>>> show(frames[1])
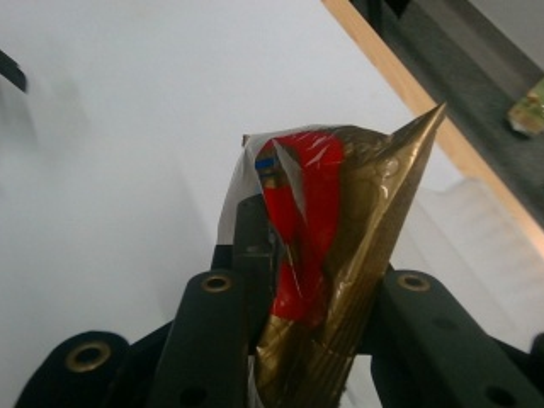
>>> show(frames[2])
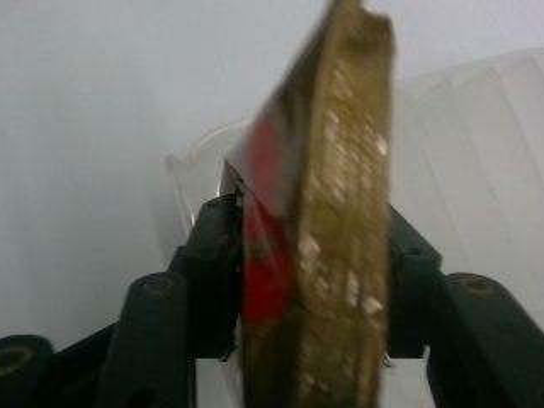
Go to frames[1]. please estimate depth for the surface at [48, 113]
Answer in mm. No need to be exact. 374
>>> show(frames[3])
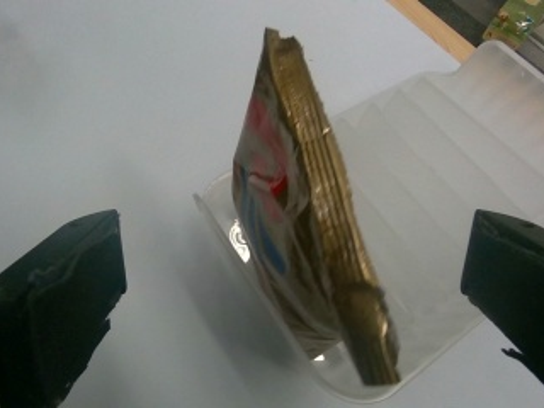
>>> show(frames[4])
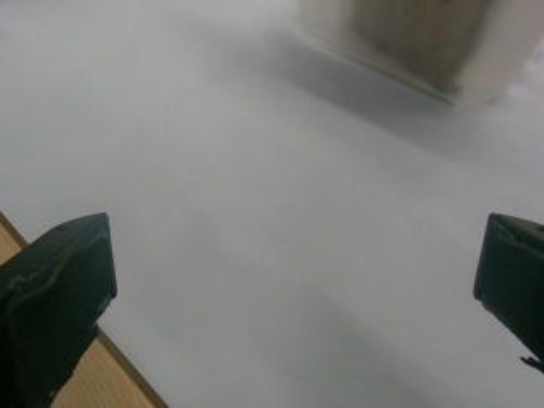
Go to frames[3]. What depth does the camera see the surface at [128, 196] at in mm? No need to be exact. 278
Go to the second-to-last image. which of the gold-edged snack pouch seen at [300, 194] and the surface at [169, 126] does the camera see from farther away surface at [169, 126]
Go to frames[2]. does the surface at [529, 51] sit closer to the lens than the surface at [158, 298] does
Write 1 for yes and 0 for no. 0
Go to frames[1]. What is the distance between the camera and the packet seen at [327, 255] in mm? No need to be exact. 78
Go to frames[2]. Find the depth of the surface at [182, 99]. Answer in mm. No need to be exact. 239
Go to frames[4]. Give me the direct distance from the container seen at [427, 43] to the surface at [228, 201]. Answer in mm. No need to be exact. 133
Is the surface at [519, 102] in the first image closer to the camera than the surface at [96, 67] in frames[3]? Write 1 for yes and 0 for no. 0
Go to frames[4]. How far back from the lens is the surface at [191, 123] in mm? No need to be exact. 210
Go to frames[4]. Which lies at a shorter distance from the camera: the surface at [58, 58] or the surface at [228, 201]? surface at [228, 201]
